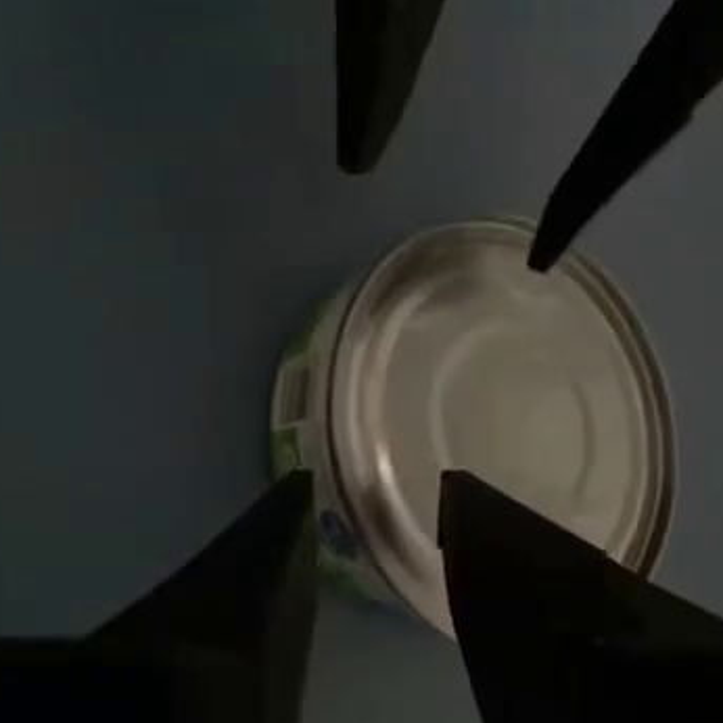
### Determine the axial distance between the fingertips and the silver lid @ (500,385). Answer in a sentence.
Projected onto the approach axis, the distance from the fingertips to the silver lid @ (500,385) comes to 0.031 m.

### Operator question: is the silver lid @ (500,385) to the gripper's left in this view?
Nope

